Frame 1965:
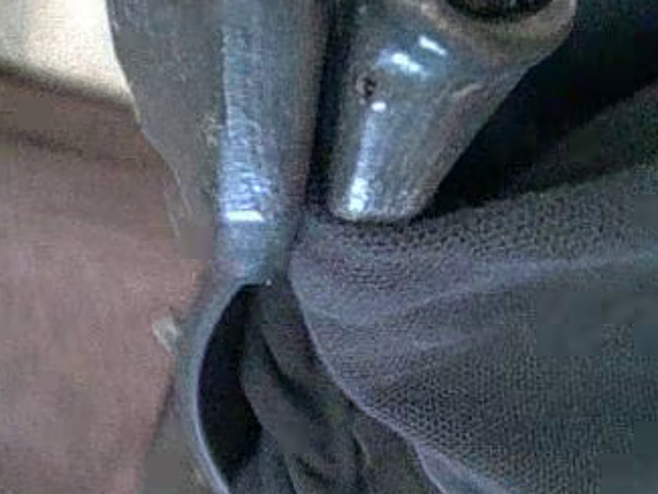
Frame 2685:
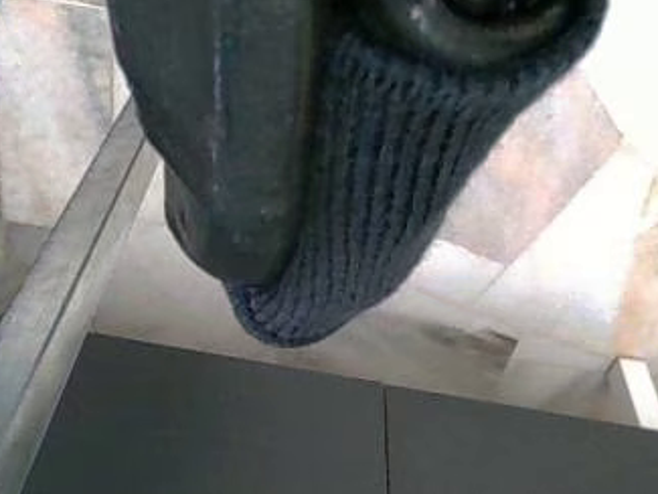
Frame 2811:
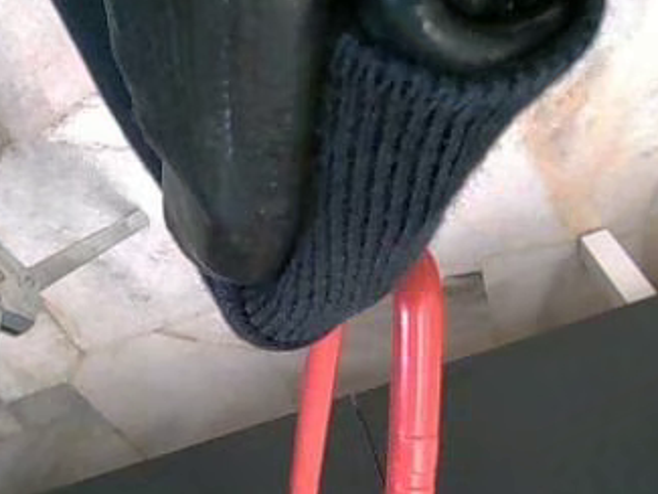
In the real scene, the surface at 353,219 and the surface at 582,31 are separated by 0.023 meters, point to point.
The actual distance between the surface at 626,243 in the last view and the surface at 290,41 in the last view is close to 1.081 meters.
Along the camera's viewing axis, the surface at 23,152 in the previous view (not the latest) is 0.855 meters out.
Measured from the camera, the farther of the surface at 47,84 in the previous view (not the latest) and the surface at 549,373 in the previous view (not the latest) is the surface at 549,373 in the previous view (not the latest).
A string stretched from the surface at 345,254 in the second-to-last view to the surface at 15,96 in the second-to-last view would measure 0.824 meters.
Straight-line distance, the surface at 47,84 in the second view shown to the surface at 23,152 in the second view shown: 0.088 meters.
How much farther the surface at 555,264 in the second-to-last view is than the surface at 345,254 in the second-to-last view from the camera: 0.868 meters.
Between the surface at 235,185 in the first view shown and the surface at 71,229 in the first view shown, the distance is 0.655 meters.
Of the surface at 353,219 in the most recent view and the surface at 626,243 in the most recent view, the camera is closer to the surface at 353,219 in the most recent view.
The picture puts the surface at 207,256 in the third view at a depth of 0.080 meters.
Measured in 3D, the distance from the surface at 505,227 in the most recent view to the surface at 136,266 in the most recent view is 0.446 meters.
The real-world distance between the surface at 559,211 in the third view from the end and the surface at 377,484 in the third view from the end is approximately 0.268 meters.
